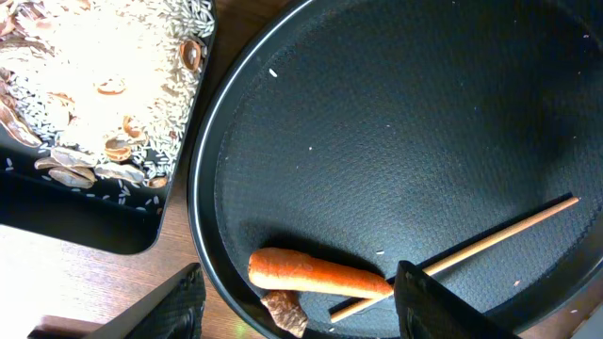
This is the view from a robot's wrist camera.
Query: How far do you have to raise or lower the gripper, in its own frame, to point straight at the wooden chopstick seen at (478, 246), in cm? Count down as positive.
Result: 11.3
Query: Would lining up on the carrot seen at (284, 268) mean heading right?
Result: Nope
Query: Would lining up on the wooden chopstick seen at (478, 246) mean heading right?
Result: Yep
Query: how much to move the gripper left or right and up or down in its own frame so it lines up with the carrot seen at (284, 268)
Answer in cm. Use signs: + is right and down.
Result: -1.4, 10.6
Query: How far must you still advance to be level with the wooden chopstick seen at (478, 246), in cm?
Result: 14.9
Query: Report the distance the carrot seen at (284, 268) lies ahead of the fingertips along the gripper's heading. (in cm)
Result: 11.4
